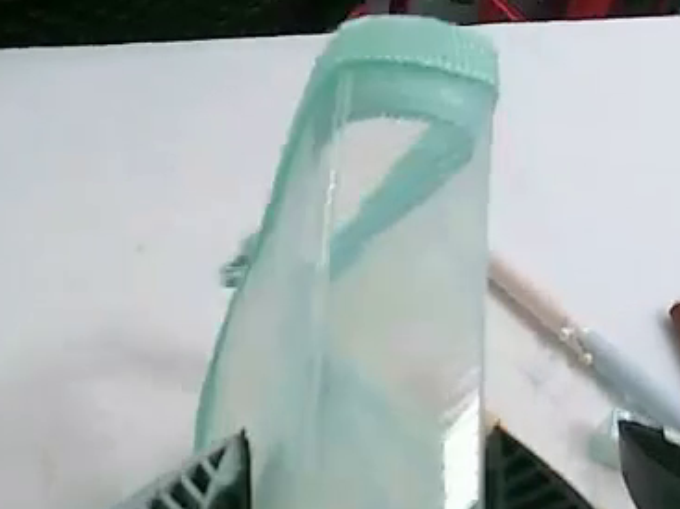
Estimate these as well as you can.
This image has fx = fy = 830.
closer to camera (the spot at pixel (130, 411) vs the spot at pixel (54, 241)) - the spot at pixel (130, 411)
direct distance the spot at pixel (510, 348)–the spot at pixel (667, 280) - 3.3 in
camera range to the spot at pixel (667, 280) - 14.5 in
camera depth of the spot at pixel (125, 74) - 16.7 in
viewer distance to the spot at pixel (125, 167) - 14.8 in
depth reading for the spot at pixel (510, 348) - 13.2 in
range to the spot at pixel (106, 456) - 11.0 in
the spot at pixel (125, 167) to the spot at pixel (106, 456) dist - 5.8 in
